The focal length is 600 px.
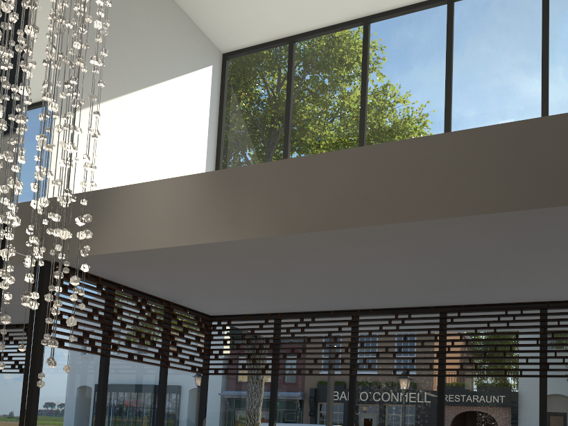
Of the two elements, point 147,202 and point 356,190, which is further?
point 147,202

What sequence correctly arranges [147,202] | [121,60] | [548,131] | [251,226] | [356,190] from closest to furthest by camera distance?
[548,131]
[356,190]
[251,226]
[147,202]
[121,60]

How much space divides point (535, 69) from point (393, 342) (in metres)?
2.81

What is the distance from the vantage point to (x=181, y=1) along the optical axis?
6.96 m

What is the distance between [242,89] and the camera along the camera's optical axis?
746cm

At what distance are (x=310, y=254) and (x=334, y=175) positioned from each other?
0.64 m

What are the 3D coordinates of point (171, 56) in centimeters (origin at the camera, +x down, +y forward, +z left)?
(-154, 676, 115)

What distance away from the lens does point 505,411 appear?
4965mm

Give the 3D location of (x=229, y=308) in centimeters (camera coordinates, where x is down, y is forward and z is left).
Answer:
(96, 611, 56)

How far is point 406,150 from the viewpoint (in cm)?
365

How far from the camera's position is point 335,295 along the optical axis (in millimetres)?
5300

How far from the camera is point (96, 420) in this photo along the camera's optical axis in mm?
4899

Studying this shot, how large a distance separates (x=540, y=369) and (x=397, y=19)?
3.87m

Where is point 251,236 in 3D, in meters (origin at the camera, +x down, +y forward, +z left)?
(0.15, 3.93, 0.21)

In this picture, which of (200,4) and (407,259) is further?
(200,4)

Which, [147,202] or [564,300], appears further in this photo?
[564,300]

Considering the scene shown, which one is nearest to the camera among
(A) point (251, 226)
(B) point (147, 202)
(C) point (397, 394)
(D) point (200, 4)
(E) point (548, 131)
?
(E) point (548, 131)

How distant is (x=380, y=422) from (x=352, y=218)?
2.64 m

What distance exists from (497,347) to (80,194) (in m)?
3.70

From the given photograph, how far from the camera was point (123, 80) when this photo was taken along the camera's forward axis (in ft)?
19.7

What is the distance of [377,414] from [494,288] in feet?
5.43

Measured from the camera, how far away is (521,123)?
134 inches

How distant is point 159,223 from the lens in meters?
4.31
